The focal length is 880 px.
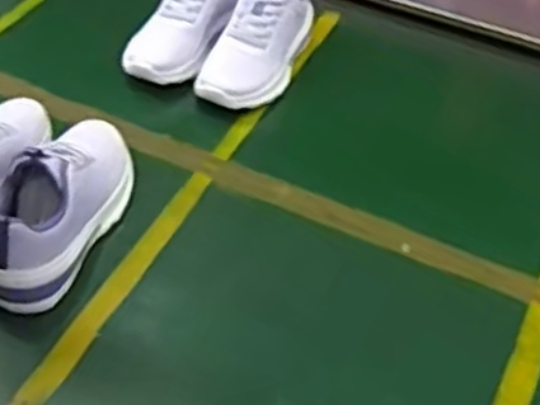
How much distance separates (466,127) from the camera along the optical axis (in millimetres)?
1440

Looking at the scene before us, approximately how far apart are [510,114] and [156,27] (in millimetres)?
667

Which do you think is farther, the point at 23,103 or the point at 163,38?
the point at 163,38

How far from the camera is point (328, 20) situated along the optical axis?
1.123m

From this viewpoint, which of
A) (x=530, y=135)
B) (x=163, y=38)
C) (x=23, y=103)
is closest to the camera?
(x=23, y=103)

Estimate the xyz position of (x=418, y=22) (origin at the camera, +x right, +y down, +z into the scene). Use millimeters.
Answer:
(198, -241, 1190)

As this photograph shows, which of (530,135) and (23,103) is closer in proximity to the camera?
(23,103)

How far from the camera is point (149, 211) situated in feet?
2.798

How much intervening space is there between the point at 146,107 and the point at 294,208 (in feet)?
0.746

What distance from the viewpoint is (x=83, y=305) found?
768 millimetres

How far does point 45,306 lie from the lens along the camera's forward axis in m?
0.746

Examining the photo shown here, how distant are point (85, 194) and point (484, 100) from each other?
33.06 inches

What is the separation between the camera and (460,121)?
4.712 feet

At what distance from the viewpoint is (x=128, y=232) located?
83.3cm

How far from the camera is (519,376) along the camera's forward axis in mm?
749

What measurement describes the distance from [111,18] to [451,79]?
553mm

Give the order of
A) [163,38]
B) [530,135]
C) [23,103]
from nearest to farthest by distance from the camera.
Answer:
[23,103], [163,38], [530,135]

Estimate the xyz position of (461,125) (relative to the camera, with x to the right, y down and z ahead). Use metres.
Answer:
(0.307, -0.125, 1.438)

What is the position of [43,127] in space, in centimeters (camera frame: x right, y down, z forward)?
(-22.8, -7.6, 87.6)

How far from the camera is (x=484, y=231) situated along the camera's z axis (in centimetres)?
145.0

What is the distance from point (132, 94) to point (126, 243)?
225mm

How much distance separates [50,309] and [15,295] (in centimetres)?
4.1
